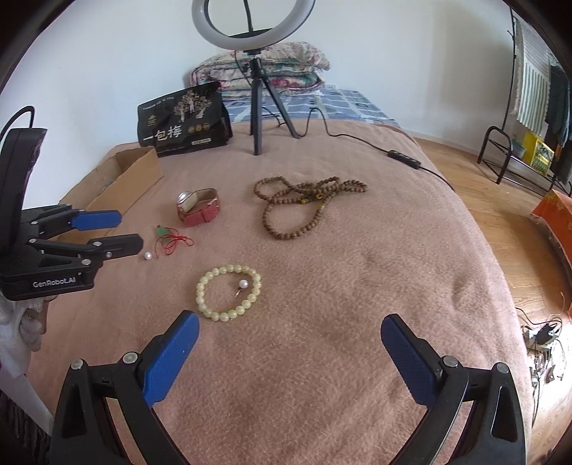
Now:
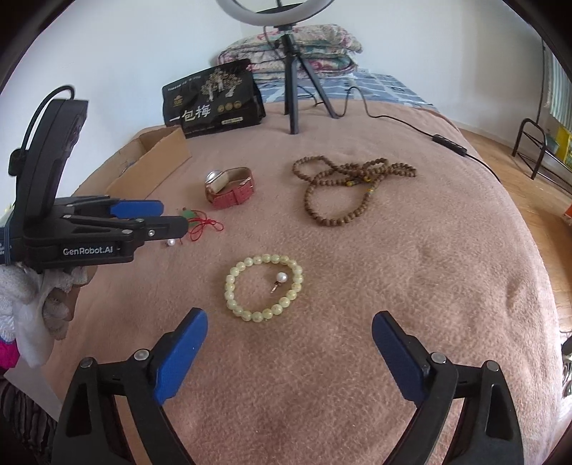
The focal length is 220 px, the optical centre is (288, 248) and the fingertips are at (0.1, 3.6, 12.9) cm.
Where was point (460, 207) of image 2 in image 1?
[407, 217]
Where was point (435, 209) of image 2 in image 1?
[382, 220]
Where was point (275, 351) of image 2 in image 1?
[240, 345]
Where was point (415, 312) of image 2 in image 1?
[359, 308]
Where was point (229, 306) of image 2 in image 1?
[200, 309]
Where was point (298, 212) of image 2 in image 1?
[258, 228]
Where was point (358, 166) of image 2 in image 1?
[312, 185]
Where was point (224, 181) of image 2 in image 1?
[193, 201]
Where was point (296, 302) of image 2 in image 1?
[256, 304]
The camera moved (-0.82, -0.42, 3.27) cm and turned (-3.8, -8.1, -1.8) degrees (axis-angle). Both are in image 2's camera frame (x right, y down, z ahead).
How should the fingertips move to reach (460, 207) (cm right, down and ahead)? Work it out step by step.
In image 1: (407, 217)
Lens distortion: too large to triangulate
Estimated depth ≈ 18.8 cm
Right of the camera ≈ 19.5 cm
Down from the camera ≈ -4.5 cm
Offset = (right, down, depth) - fingertips = (19.5, -4.5, 18.8) - (0.1, 3.6, 12.9) = (19.4, -8.1, 5.9) cm
Would closing now pinch that exact spot? no
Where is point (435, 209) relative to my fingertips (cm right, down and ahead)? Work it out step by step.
In image 1: (382, 220)
Lens distortion: too large to triangulate
Estimated depth ≈ 19.1 cm
Right of the camera ≈ 15.5 cm
Down from the camera ≈ -4.0 cm
Offset = (right, down, depth) - fingertips = (15.5, -4.0, 19.1) - (0.1, 3.6, 12.9) = (15.4, -7.6, 6.2) cm
Would closing now pinch that exact spot? no
